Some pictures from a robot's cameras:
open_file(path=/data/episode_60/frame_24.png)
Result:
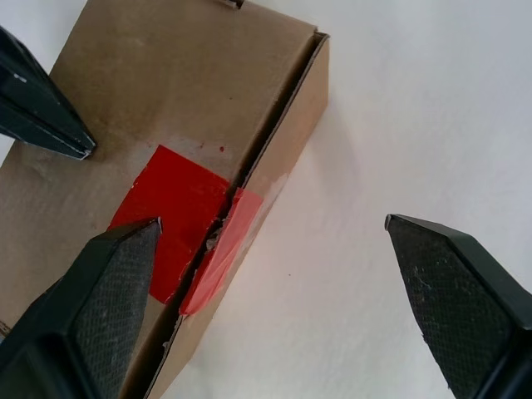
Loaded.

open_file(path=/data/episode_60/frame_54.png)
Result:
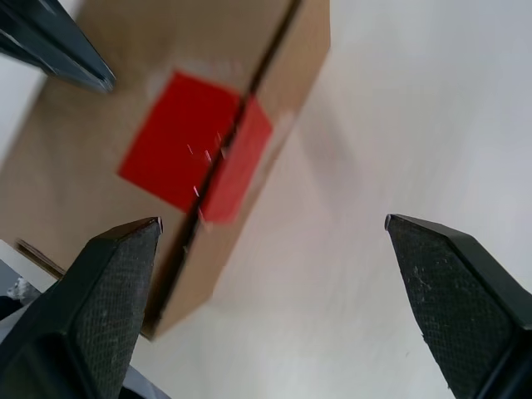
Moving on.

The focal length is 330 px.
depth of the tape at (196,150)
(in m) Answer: 0.112
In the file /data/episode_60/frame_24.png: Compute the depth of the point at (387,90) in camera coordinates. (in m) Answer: 0.154
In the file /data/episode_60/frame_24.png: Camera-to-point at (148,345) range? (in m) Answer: 0.103
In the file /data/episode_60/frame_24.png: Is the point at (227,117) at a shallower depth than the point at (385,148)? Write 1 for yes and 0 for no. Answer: 1
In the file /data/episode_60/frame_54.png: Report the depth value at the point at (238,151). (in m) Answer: 0.116
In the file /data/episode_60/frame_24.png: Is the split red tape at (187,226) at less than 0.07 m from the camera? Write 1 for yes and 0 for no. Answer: 0
